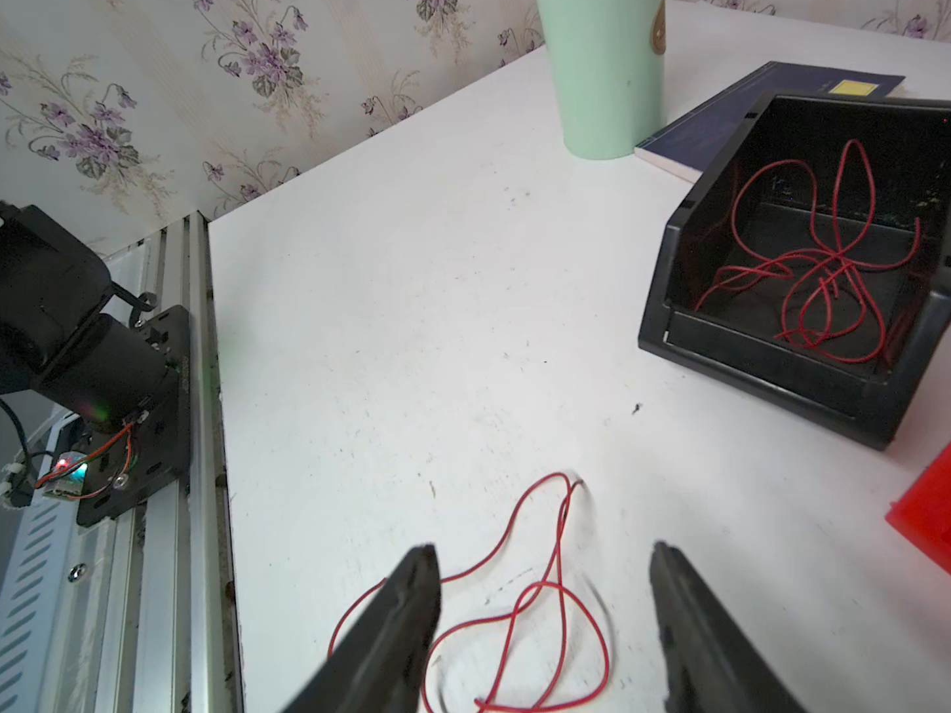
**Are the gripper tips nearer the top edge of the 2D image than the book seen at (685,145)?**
No

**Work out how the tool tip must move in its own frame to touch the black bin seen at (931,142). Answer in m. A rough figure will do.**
Right 0.22 meters; up 0.06 meters; forward 0.20 meters

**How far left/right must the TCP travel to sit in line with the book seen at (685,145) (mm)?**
Right 131 millimeters

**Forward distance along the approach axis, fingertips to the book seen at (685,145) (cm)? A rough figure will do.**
36 centimeters

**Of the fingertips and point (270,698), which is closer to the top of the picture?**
The fingertips

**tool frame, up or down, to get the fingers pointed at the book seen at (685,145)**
Up

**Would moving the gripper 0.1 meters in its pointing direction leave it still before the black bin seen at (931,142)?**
Yes

